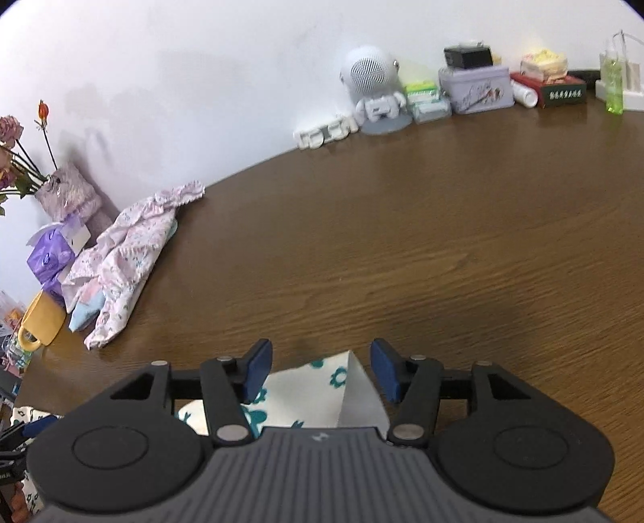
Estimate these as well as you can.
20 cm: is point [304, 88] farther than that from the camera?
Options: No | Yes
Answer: Yes
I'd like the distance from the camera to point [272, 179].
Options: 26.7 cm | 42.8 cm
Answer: 42.8 cm
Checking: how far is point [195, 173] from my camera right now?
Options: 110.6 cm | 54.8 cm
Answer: 54.8 cm
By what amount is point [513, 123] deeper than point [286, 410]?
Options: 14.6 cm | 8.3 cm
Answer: 14.6 cm
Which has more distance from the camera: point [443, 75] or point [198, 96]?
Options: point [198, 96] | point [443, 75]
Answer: point [198, 96]
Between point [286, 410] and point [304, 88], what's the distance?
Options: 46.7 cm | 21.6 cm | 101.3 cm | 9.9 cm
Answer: 46.7 cm
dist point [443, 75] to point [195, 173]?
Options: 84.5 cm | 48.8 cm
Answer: 48.8 cm
